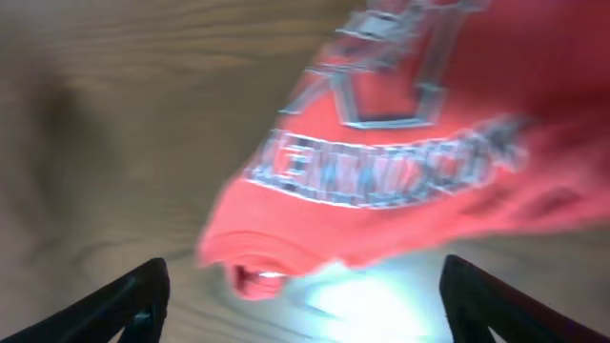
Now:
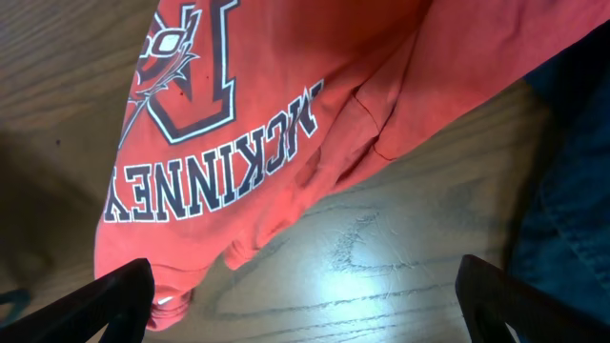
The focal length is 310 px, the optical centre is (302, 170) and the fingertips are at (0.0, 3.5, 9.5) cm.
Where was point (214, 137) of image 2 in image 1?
[400, 134]
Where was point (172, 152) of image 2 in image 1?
[350, 137]
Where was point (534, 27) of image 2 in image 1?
out of view
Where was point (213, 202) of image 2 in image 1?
[373, 200]
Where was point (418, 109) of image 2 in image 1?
out of view
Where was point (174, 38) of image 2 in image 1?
[388, 25]
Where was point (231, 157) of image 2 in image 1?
[409, 162]
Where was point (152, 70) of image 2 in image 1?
[351, 49]
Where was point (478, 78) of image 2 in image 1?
out of view
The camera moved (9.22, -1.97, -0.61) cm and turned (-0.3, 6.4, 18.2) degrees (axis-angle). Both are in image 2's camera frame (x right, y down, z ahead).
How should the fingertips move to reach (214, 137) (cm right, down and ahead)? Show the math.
In image 1: (400, 134)
Lens distortion: small
With the camera's turn undone = (400, 134) rotated by (0.3, -6.4, -18.2) degrees = (348, 111)
Disparity in x = 348 - 214 = 134 px
Pixels from centre = 348 - 302 = 46 px
Depth = (focal length × move right - pixels from centre × move ahead) / disparity = (310 × 9.22 - 46 × (-0.61)) / 134 = (2858.2 - (-28.06)) / 134 = 2886.26 / 134 = 21.5 cm
Right of the camera = (x - centre x) × depth / focal length = (214 - 302) × 21.5 / 310 = -6.1 cm
Down from the camera = (y - centre y) × depth / focal length = (137 - 170) × 21.5 / 310 = -2.3 cm
Offset = (right, down, depth) - fingertips = (-6.1, -2.3, 21.5) - (0.0, 3.5, 9.5) = (-6.1, -5.8, 12.0) cm
Would the fingertips close on that exact spot? no
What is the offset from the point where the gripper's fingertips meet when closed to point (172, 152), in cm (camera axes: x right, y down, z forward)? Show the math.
In image 1: (350, 137)
Lens distortion: small
With the camera's turn undone = (350, 137) rotated by (0.3, -6.4, -18.2) degrees = (303, 128)
Disparity in x = 303 - 172 = 131 px
Pixels from centre = 303 - 302 = 1 px
Depth = (focal length × move right - pixels from centre × move ahead) / disparity = (310 × 9.22 - 1 × (-0.61)) / 131 = (2858.2 - (-0.61)) / 131 = 2858.81 / 131 = 21.8 cm
Right of the camera = (x - centre x) × depth / focal length = (172 - 302) × 21.8 / 310 = -9.1 cm
Down from the camera = (y - centre y) × depth / focal length = (152 - 170) × 21.8 / 310 = -1.3 cm
Offset = (right, down, depth) - fingertips = (-9.1, -1.3, 21.8) - (0.0, 3.5, 9.5) = (-9.1, -4.8, 12.3) cm
Would the fingertips close on that exact spot? no
